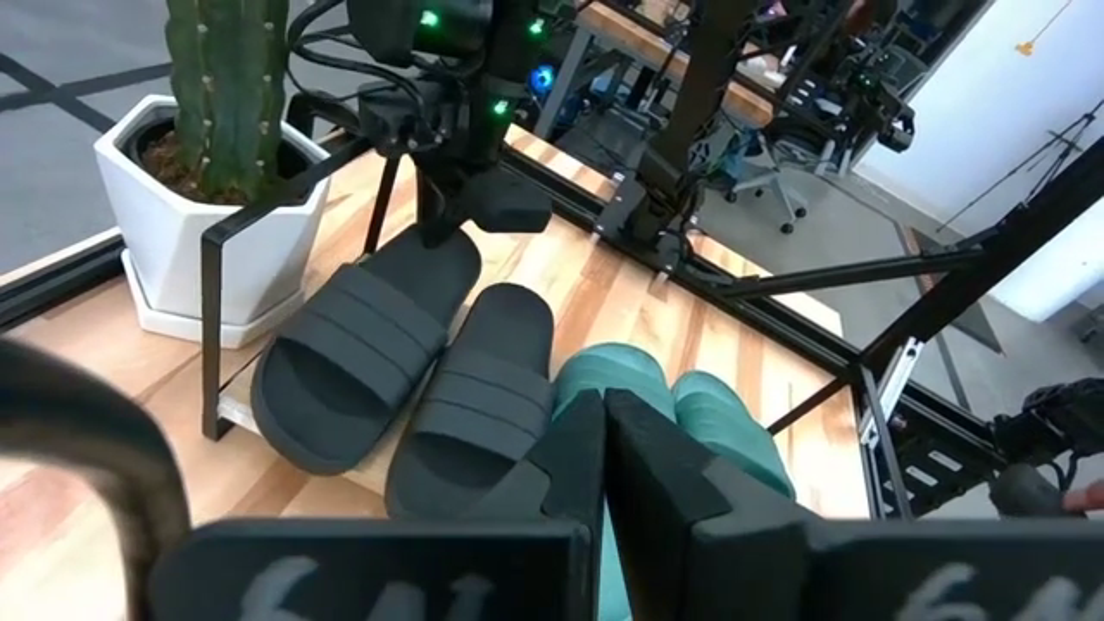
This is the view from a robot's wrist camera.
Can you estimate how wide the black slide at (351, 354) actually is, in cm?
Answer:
9.6cm
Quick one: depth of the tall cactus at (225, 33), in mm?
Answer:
322mm
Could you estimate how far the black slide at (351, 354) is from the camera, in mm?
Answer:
371mm
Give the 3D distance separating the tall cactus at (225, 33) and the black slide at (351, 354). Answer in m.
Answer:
0.204m
